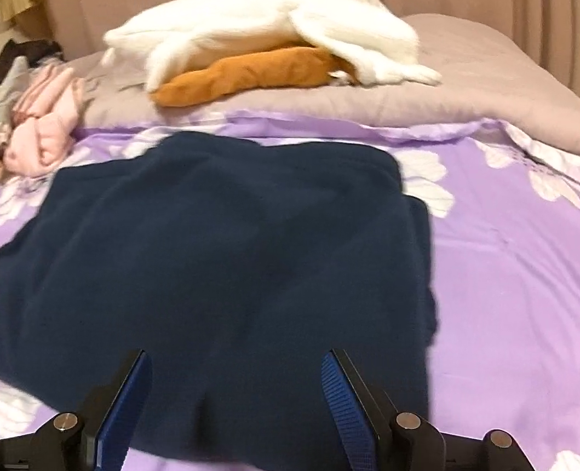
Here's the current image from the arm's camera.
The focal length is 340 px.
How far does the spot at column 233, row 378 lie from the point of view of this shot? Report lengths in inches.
6.1 inches.
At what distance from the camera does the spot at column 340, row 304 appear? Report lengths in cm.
17.9 centimeters.
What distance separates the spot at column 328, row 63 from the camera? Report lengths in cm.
46.2 centimeters.
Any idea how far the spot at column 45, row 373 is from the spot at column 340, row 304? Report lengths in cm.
19.2 centimeters.
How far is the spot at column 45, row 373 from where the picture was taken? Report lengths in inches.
6.4 inches.
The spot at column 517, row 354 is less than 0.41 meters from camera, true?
Yes.
